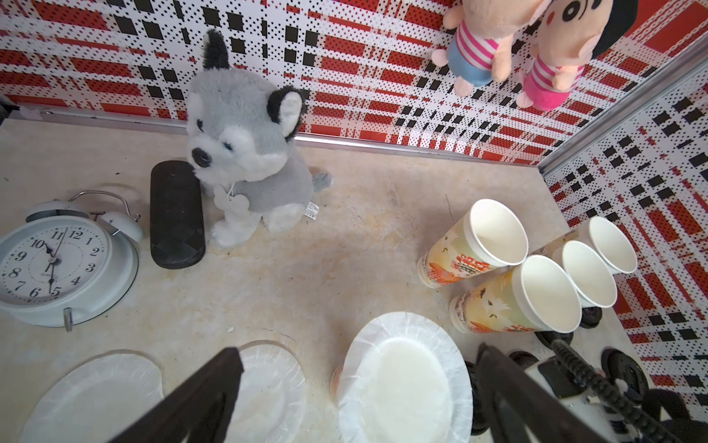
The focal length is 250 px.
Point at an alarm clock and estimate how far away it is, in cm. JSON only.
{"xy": [67, 256], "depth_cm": 28.3}
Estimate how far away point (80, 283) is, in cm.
27.5
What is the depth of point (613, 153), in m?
0.633
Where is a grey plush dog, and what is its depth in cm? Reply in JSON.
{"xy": [247, 162], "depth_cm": 26.7}
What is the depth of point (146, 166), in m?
0.397
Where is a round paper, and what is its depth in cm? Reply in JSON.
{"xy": [109, 391], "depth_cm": 27.4}
